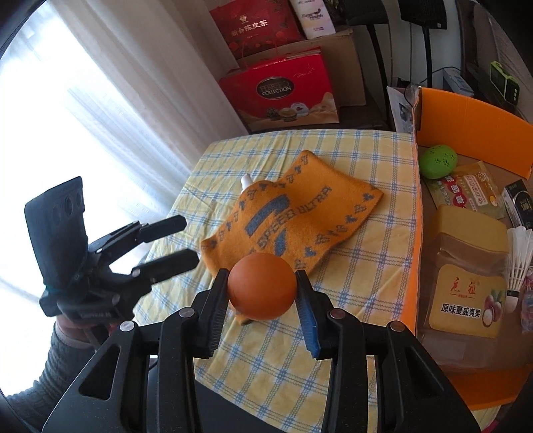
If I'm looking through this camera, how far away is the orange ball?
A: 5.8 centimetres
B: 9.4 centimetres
B
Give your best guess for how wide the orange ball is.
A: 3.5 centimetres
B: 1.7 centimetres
A
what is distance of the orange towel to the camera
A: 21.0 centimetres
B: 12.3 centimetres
A
